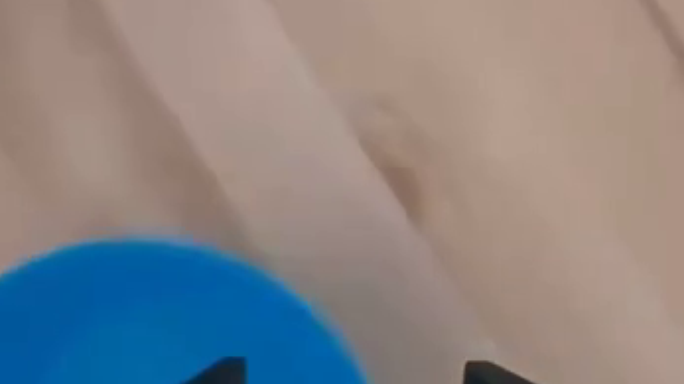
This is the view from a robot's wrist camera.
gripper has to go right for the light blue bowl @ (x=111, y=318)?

No.

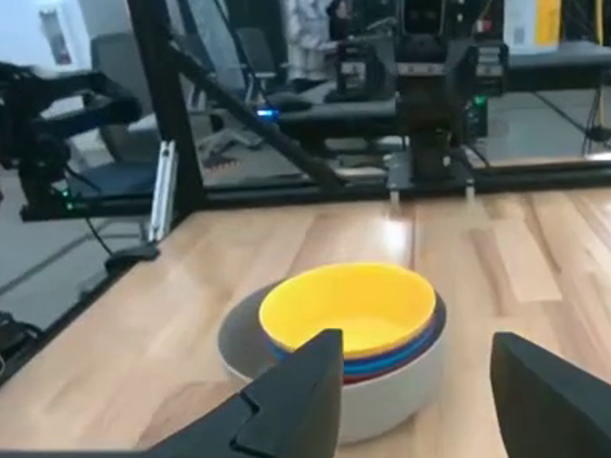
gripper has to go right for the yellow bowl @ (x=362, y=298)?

No.

